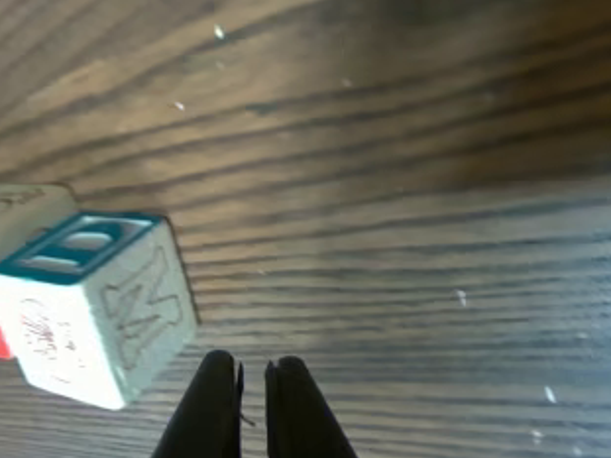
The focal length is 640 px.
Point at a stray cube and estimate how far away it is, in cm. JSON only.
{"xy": [91, 301], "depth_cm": 12.4}
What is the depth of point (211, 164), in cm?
13.1
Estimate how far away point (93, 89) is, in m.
0.141
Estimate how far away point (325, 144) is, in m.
0.115
